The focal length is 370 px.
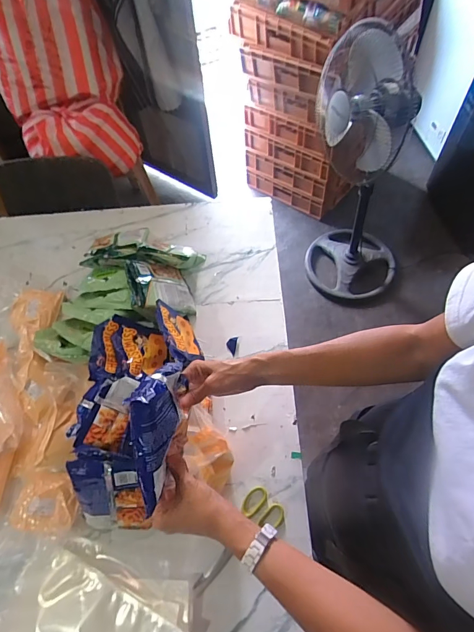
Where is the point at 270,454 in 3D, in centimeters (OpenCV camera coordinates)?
(6.2, 25.9, 68.8)

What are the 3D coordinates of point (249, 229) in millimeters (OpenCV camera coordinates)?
(33, -236, 1010)

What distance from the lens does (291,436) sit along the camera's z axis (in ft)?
2.31

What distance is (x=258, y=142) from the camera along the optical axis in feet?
6.21

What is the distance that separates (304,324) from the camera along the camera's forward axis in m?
1.62

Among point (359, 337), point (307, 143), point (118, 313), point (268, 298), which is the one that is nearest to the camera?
point (359, 337)

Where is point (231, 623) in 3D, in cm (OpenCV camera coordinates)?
(-0.8, 46.9, 56.4)

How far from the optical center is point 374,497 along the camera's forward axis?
389 millimetres

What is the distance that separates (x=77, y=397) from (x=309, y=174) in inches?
57.60

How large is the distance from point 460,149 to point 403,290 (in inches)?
24.47

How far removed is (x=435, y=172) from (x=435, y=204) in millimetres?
141

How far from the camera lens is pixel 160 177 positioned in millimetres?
2220

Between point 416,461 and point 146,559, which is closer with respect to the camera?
point 416,461

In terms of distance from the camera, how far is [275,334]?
0.83 meters

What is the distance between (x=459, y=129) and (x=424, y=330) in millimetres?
1617

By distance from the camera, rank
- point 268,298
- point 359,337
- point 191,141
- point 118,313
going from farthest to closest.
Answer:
point 191,141
point 268,298
point 118,313
point 359,337

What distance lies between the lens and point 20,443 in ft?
2.29

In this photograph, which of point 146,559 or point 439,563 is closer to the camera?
point 439,563

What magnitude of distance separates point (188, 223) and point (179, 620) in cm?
86.8

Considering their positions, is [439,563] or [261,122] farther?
[261,122]

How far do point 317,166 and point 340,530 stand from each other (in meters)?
1.58

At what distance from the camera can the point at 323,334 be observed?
158.3 centimetres

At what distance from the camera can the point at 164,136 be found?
6.986ft
